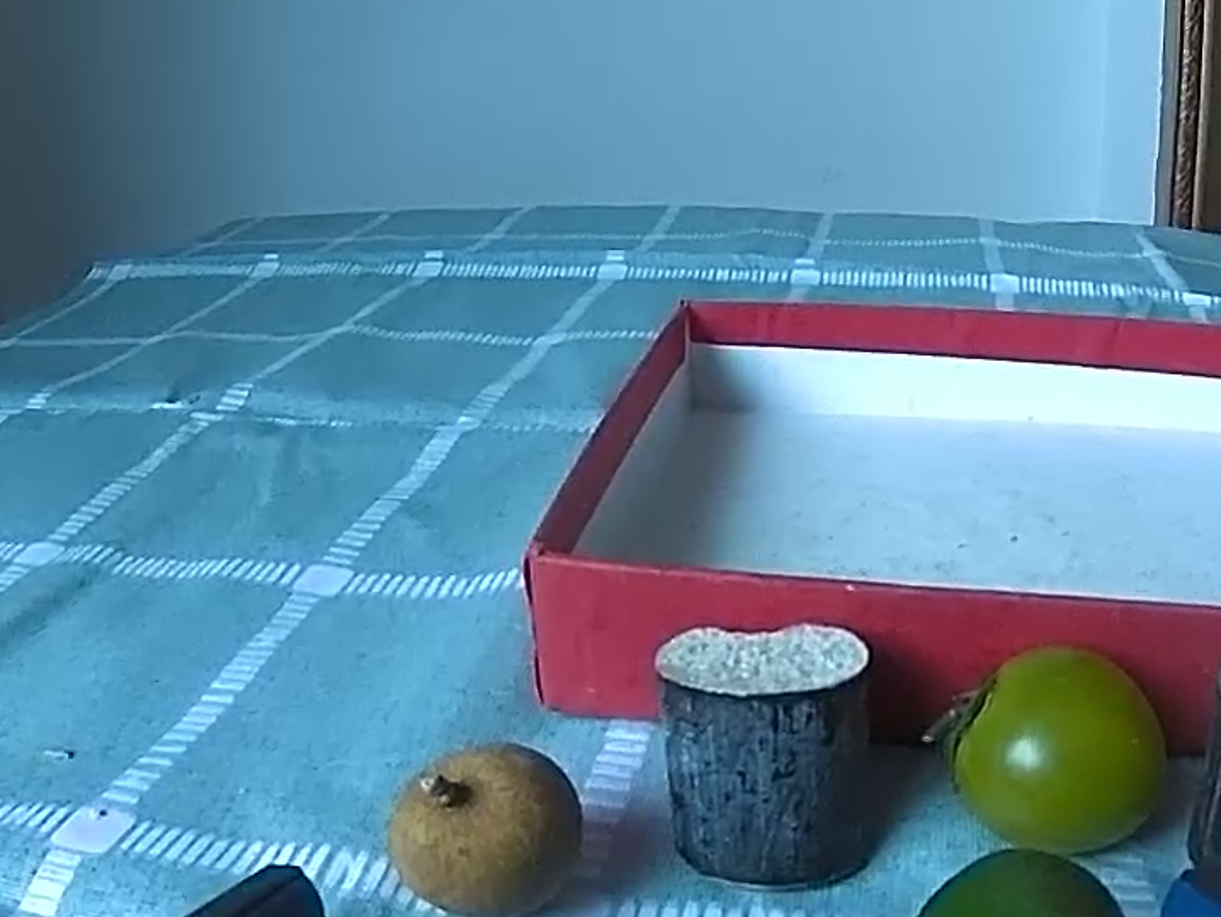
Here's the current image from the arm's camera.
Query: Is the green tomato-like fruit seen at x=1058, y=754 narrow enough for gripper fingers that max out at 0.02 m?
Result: no
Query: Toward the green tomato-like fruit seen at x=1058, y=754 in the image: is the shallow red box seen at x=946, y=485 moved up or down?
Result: down
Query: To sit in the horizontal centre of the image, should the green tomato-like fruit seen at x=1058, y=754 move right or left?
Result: left
